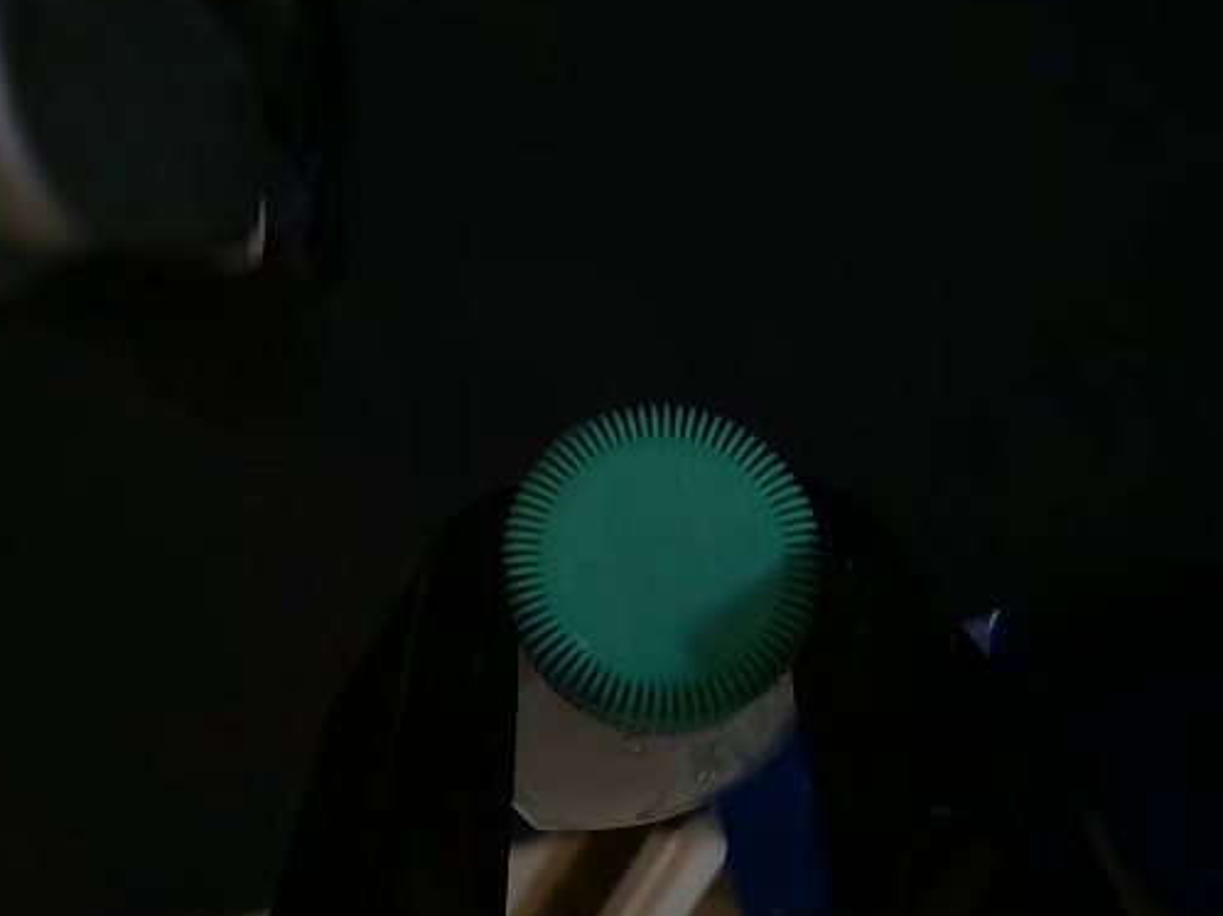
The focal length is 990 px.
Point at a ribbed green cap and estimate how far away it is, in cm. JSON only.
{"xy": [664, 536], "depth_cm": 8.5}
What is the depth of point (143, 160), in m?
0.250
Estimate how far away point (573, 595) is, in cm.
8.4
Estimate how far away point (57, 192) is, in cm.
22.6
